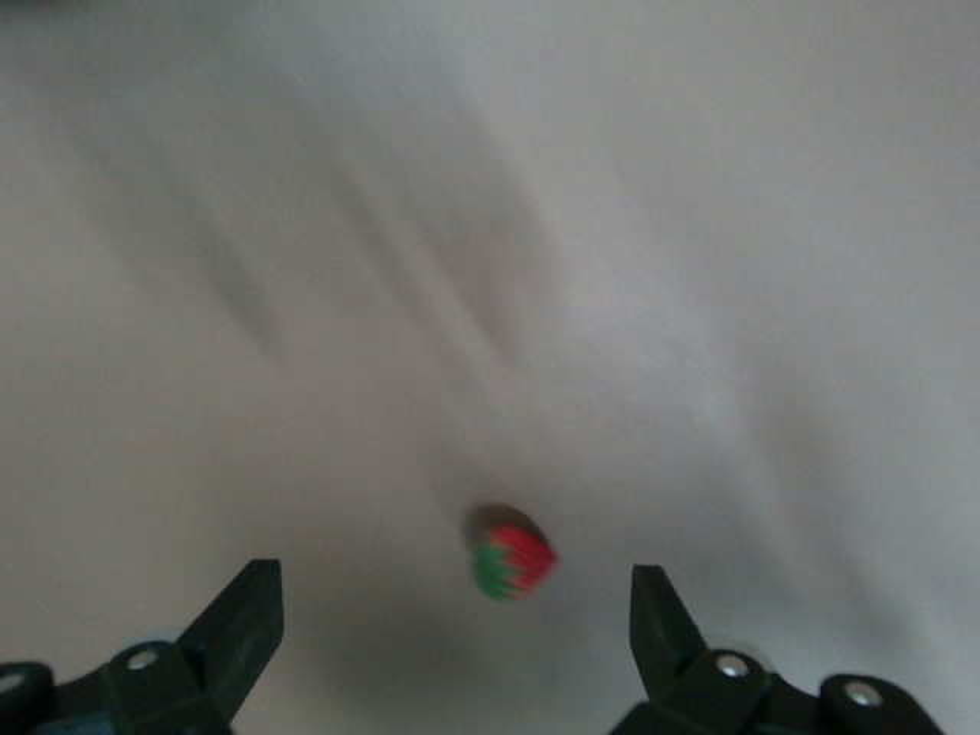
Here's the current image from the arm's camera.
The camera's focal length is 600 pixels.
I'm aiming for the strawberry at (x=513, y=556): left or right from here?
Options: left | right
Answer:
right
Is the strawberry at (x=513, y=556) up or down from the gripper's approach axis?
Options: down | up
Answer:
down
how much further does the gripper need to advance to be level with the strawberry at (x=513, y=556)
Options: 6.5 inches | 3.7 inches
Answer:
3.7 inches
